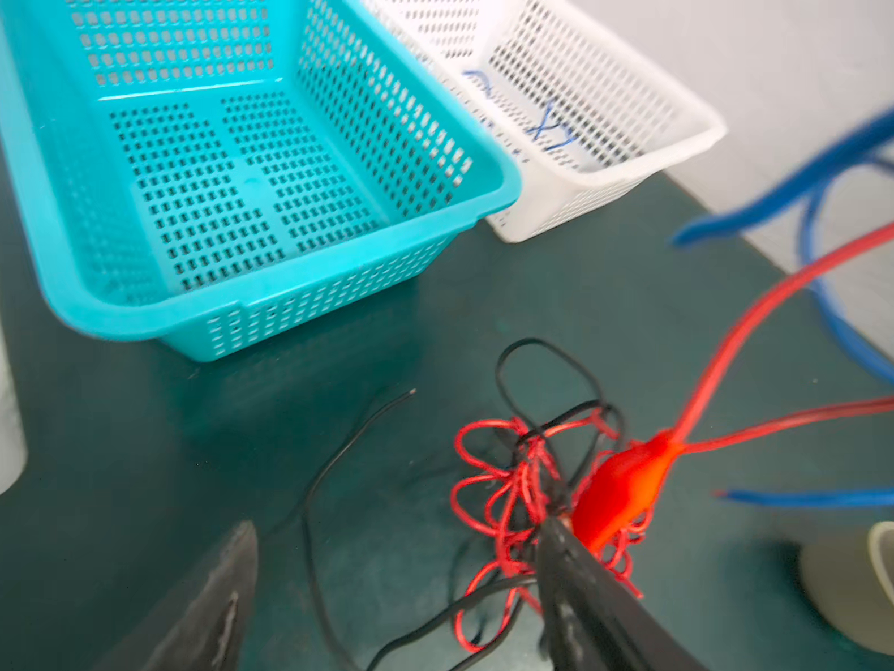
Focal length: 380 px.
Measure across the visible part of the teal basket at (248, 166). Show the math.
True span ≈ 26.2 cm
Opposite edges: (13, 180), (520, 180)
Span in pixels = 520 − 13 = 507 px
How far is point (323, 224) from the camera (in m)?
0.334
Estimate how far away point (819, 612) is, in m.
0.253
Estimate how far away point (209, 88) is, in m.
0.391
